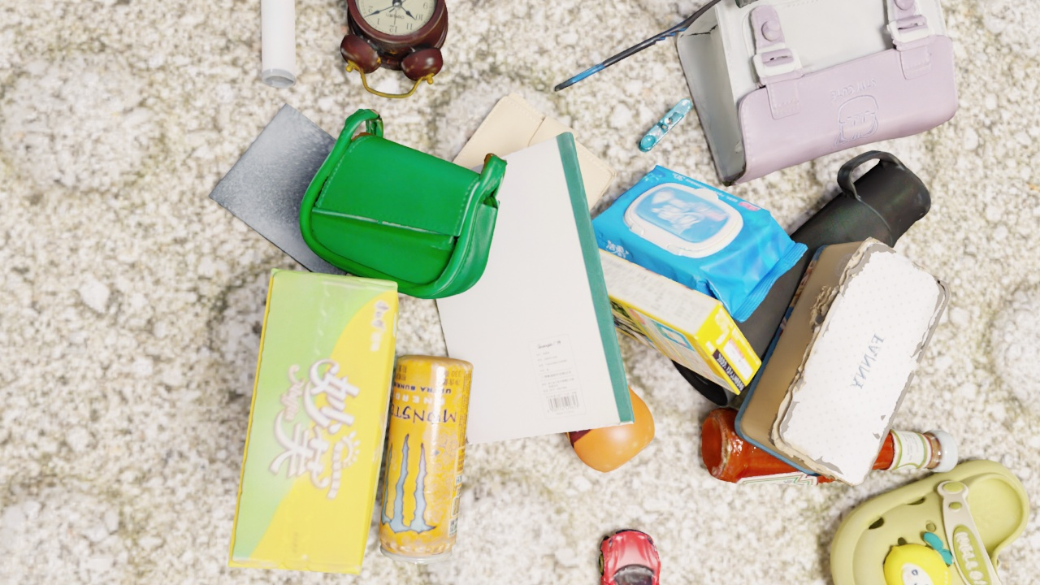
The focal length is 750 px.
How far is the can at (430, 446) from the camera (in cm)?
55.7
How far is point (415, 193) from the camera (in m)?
0.506
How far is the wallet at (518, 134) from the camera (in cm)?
61.2
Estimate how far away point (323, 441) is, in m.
0.448
